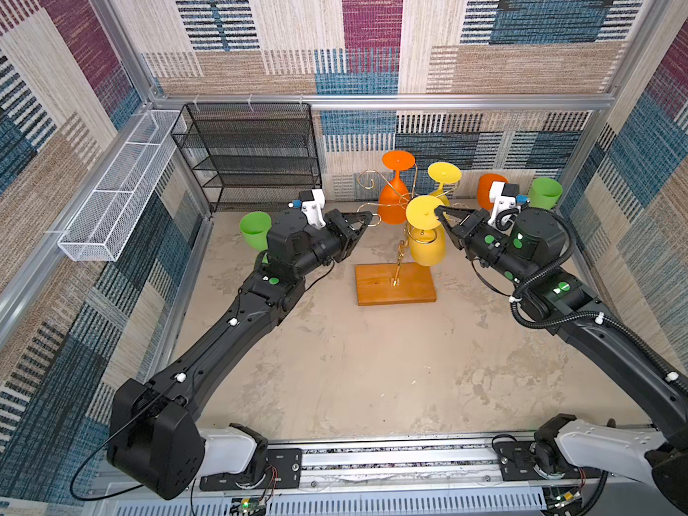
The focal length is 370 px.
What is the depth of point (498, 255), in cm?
60.0
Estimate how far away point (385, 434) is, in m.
0.797
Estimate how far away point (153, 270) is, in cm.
96.1
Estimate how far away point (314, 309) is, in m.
0.991
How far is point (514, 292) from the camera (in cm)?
54.0
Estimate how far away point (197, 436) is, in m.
0.433
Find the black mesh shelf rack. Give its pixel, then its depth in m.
(239, 152), 1.115 m
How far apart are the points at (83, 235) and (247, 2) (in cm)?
58.5
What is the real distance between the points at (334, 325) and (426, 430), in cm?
32.7
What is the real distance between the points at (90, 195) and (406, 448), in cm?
82.2
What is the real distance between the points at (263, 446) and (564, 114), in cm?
112.6
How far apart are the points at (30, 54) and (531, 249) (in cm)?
87.7
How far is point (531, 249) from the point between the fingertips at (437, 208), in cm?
21.2
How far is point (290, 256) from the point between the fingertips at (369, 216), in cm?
21.6
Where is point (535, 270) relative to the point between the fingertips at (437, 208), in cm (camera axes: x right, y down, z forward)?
10.9, 10.2, -17.0
